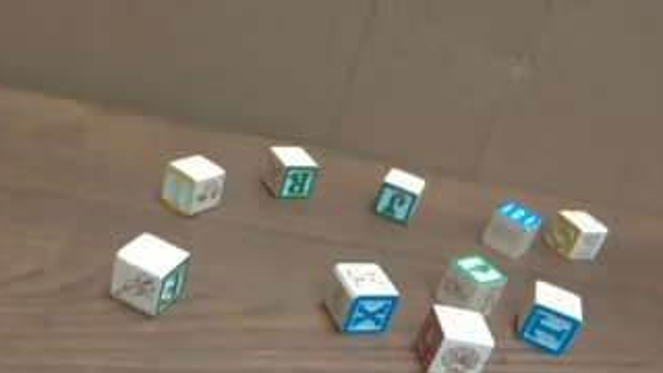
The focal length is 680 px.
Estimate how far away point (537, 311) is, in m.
0.426
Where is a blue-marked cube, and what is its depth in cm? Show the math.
Position in the image: (554, 320)
Opposite edges: (537, 346), (565, 291)
Size in pixels = √((565 − 537)² + (346 − 291)²) = 62 px
Real size ≈ 4.1 cm
Depth = focal length × real size ÷ size in pixels = 680 × 4.1 ÷ 62 = 45.0 cm
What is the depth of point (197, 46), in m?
0.594
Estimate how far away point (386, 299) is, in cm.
39.2
